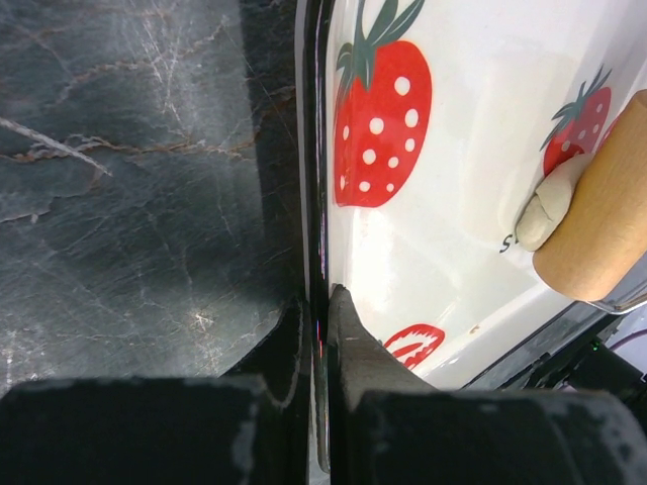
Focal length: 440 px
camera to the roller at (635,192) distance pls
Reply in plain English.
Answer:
The distance from the camera to the roller at (635,192) is 177mm.
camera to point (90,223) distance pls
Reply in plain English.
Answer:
The distance from the camera to point (90,223) is 94mm.
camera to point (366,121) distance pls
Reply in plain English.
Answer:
The distance from the camera to point (366,121) is 122mm.
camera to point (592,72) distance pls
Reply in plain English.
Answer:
The distance from the camera to point (592,72) is 179mm.
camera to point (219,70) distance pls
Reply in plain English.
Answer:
The distance from the camera to point (219,70) is 92mm.
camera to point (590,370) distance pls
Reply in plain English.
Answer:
The distance from the camera to point (590,370) is 485mm.
